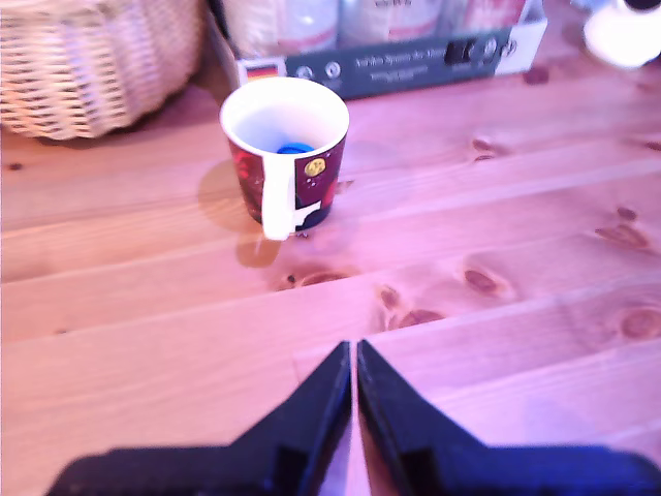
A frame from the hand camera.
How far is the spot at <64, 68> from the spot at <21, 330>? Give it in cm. About 18cm, straight-line.
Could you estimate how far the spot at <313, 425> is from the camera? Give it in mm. Its depth is about 86mm.
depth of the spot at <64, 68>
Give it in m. About 0.33m.
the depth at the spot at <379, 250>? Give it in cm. That's 34cm.
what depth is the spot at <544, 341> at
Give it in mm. Around 304mm.
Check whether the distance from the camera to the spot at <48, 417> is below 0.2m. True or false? false
